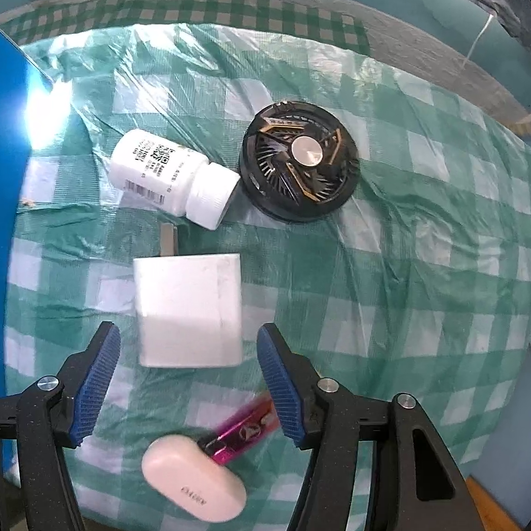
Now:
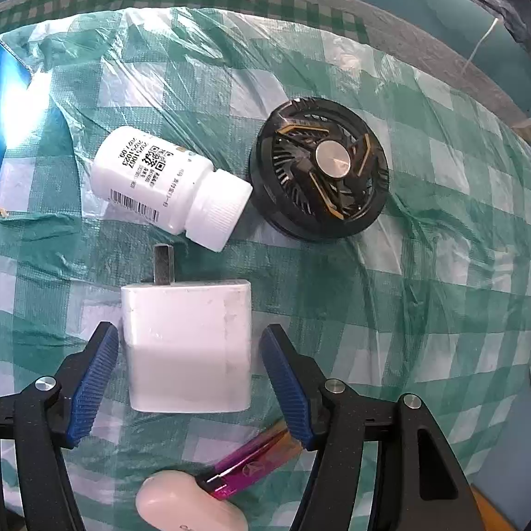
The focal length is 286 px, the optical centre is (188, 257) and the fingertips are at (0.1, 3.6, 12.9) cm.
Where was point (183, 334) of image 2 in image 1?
[184, 298]
